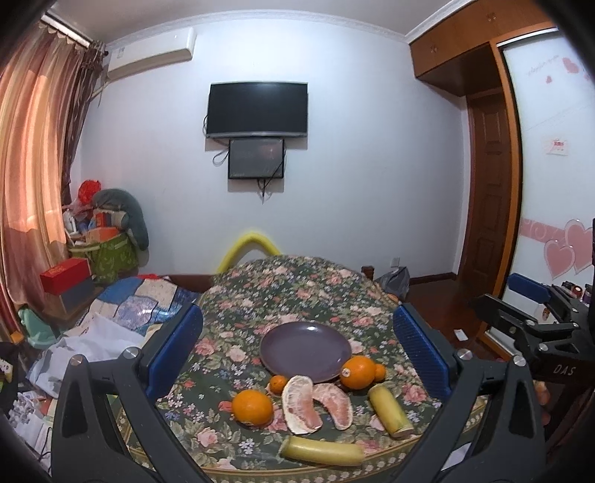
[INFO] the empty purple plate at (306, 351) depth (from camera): 0.453 m
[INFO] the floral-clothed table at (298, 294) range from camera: 0.738 m
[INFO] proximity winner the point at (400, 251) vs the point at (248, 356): the point at (248, 356)
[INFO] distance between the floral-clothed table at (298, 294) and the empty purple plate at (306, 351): 0.292 m
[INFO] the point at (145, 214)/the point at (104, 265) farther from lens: the point at (145, 214)
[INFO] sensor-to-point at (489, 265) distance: 1.602 m
